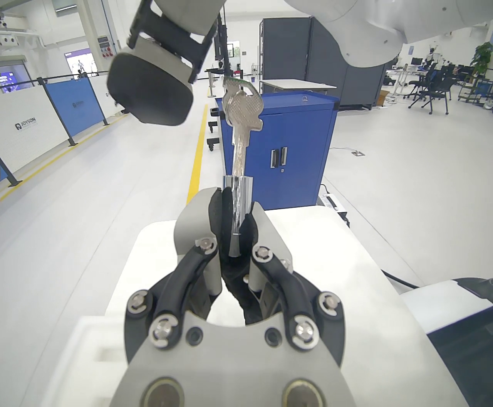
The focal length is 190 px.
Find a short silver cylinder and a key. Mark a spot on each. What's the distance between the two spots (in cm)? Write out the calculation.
Short silver cylinder: pixel (242, 185), depth ≈ 10.6 cm
Key: pixel (242, 108), depth ≈ 11.4 cm
Gap across the image ≈ 5.0 cm
Depth gap = 11.4 - 10.6 = 0.8 cm
Distance = sqrt(gap across the image^2 + depth gap^2) = sqrt(5.0^2 + 0.8^2) = 5.1 cm
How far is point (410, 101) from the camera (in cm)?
421.1
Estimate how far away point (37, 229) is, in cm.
149.2
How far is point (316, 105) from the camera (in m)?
0.92
